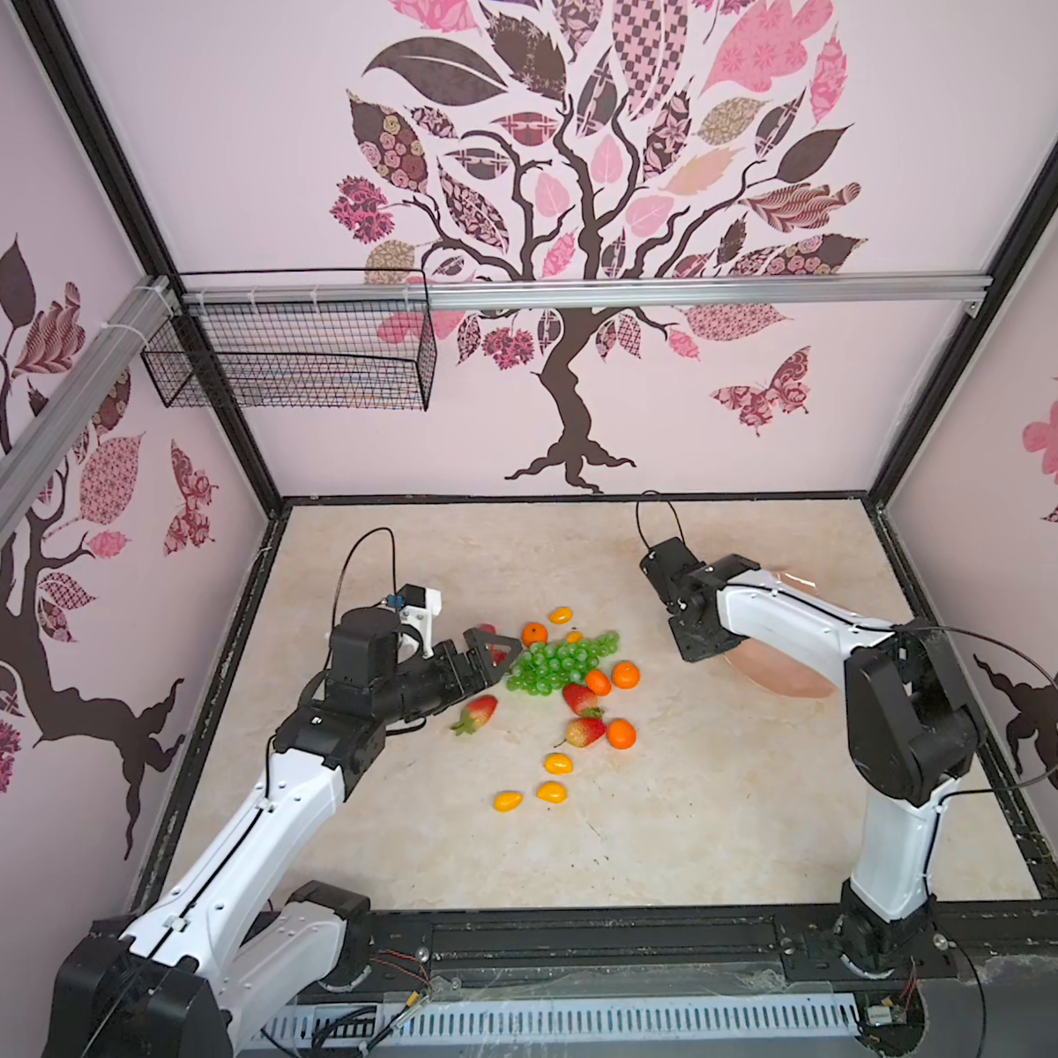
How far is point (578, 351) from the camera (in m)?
1.05
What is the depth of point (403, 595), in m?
0.74
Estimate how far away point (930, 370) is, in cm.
107.8
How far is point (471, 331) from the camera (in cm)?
101.4
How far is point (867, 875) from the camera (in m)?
0.65
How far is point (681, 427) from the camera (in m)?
1.18
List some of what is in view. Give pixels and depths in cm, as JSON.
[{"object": "black base frame rail", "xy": [1019, 970], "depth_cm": 74.5}, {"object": "black wire basket", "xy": [261, 337], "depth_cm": 95.6}]
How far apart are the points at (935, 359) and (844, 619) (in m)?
0.73
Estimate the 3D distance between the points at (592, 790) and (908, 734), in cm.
47.2
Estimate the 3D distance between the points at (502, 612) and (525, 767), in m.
0.27
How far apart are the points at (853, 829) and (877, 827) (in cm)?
30.1
